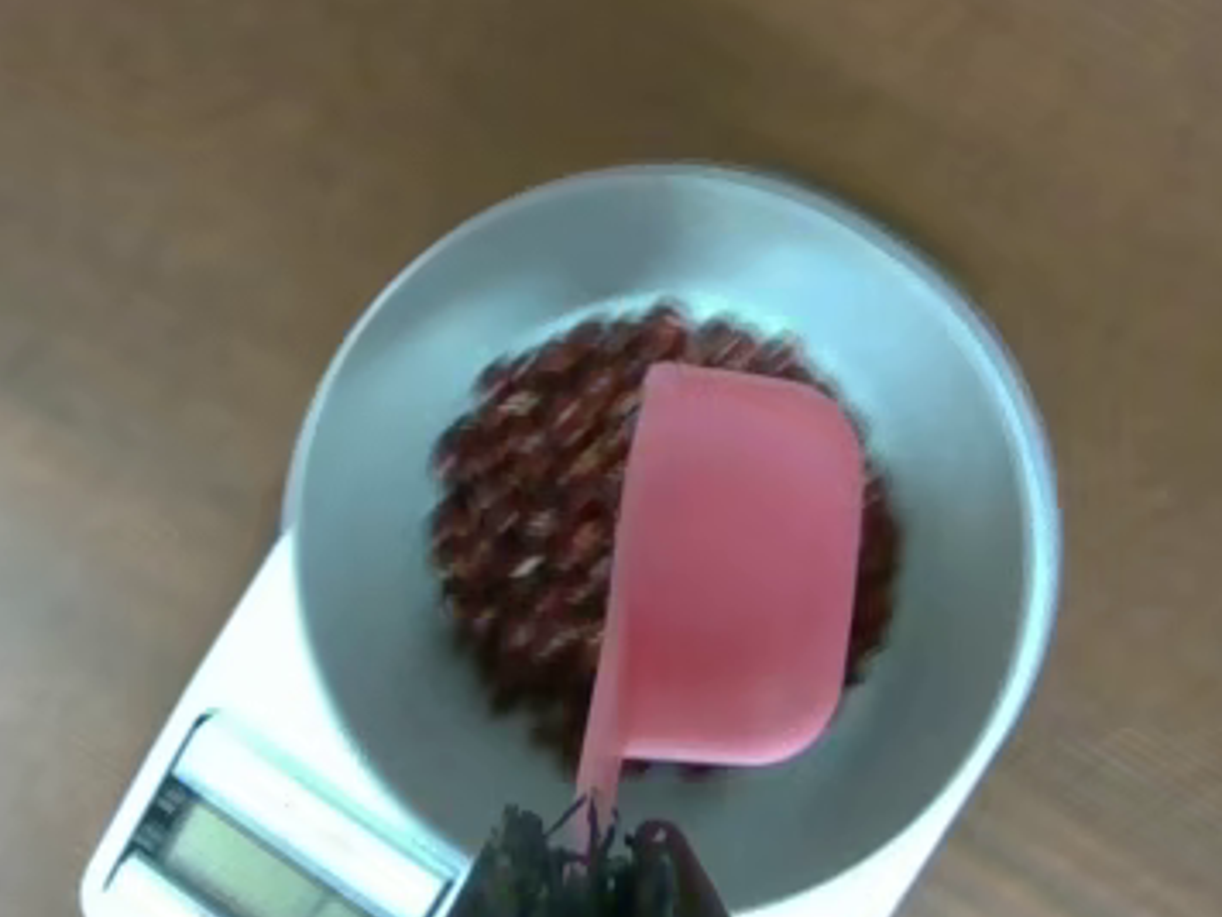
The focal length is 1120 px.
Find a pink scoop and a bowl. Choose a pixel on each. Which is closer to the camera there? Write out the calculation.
Pink scoop: pixel (722, 674), depth ≈ 11.0 cm
Bowl: pixel (712, 238), depth ≈ 19.9 cm
Comparison: 11.0 < 19.9
Closer: pink scoop
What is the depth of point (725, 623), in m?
0.11
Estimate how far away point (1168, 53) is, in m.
0.26
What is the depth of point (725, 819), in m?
0.20
